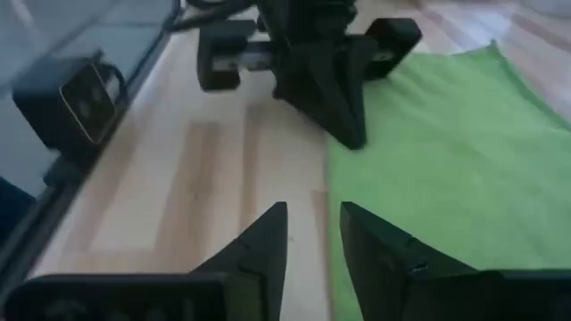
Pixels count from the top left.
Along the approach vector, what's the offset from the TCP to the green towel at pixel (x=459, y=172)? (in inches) 3.3in in the pointing direction.
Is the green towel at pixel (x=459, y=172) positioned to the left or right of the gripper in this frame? Easy: right.
